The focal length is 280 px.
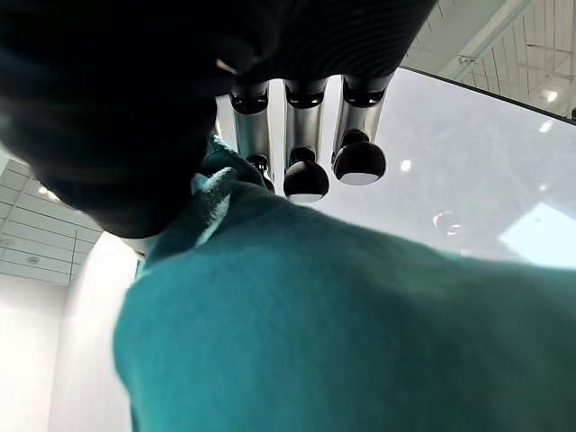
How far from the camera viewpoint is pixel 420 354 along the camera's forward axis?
0.042m

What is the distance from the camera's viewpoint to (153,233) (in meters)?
0.065

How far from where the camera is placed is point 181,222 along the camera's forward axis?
0.064 metres

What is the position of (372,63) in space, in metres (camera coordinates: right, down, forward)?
(0.029, -0.049, 0.084)

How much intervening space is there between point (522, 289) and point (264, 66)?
3.17 inches

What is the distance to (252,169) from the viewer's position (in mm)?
90

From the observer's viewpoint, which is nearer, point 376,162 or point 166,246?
point 166,246

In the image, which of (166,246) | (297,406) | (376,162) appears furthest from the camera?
(376,162)

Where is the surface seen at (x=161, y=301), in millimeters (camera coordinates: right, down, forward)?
(-21, 14, 53)

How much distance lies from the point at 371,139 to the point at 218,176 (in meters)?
0.102

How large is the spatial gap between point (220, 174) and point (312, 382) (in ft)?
0.166

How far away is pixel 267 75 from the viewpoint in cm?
8.8

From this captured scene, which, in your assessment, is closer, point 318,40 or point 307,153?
point 318,40

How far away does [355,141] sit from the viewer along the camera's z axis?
5.52 inches

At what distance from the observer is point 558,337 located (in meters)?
0.043

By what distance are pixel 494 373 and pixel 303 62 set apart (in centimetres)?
8.3

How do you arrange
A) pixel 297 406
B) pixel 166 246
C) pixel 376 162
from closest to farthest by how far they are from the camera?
pixel 297 406 < pixel 166 246 < pixel 376 162

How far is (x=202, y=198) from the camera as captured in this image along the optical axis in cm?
6.6

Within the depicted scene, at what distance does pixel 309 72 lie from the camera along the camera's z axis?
87mm

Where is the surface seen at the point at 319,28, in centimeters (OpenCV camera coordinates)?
(1.1, -4.6, 6.5)

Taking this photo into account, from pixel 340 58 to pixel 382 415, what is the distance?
0.085m
